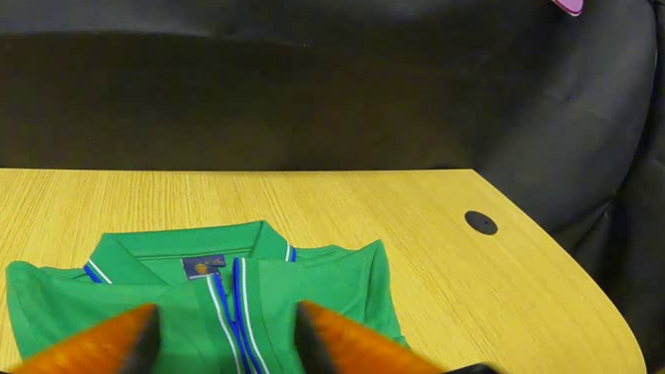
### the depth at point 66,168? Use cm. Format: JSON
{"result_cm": 25.2}

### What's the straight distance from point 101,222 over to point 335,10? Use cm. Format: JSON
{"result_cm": 32.7}

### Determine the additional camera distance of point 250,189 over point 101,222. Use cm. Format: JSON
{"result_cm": 11.1}

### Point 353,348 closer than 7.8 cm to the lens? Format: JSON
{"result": false}

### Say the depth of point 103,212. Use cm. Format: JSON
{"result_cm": 24.4}

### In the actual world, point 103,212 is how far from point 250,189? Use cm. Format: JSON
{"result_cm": 16.1}

